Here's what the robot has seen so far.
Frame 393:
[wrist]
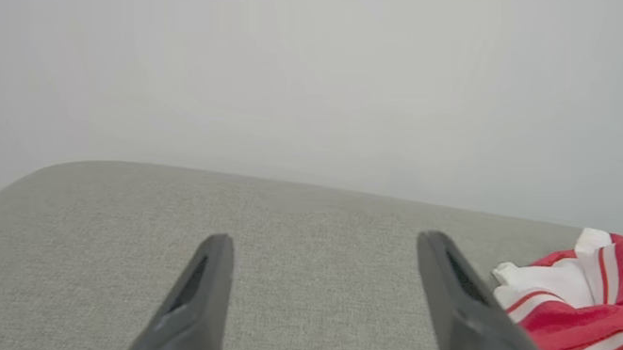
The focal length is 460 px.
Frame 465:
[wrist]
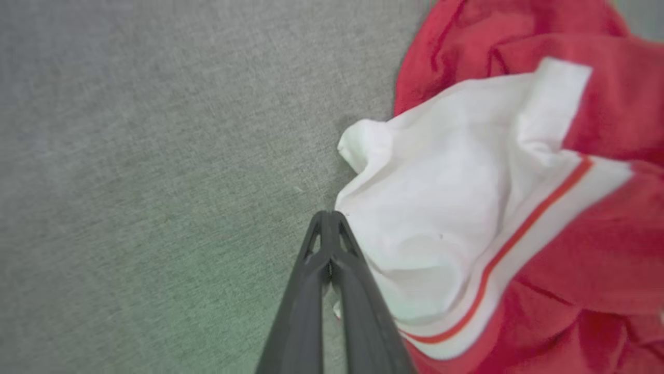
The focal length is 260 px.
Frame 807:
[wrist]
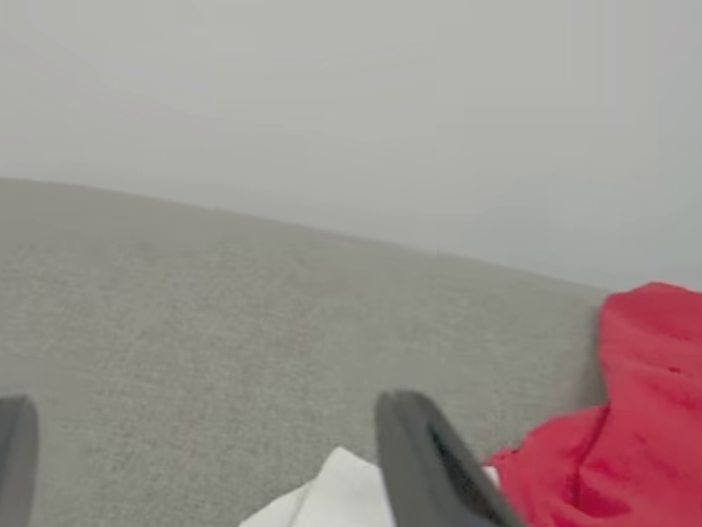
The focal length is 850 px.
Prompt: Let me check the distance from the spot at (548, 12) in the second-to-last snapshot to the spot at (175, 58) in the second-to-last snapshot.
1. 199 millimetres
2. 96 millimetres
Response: 1

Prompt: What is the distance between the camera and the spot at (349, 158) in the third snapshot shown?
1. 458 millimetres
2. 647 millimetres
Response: 2

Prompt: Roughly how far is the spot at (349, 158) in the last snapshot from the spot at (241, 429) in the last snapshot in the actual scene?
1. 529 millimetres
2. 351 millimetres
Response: 2

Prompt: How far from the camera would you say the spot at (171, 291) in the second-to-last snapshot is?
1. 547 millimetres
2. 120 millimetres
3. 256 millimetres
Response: 2

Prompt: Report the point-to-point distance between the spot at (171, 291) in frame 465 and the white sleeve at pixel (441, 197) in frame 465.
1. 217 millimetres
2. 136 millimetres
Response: 2

